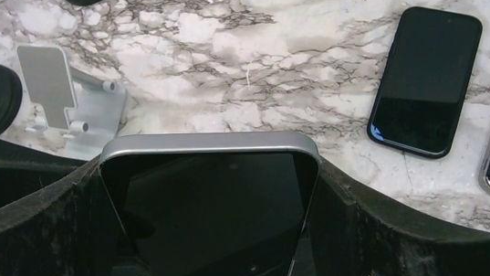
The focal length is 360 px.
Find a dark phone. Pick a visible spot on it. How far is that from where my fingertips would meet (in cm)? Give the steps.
Where the fingertips would meet: pixel (212, 161), depth: about 14.9 cm
Dark phone: pixel (424, 79), depth: about 35.0 cm
Forward = object depth - fingertip depth = 35.0 - 14.9 = 20.1 cm
Right of the fingertips: about 20.1 cm
Down from the fingertips: about -5.3 cm
Total distance = sqrt(forward^2 + right^2 + down^2) = sqrt(20.1^2 + 20.1^2 + (-5.3)^2) = 28.9 cm
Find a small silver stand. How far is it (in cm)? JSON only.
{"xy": [69, 98], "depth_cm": 36.3}
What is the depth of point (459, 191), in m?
0.325
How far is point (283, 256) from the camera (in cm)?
15.3
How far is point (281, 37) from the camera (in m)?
0.415
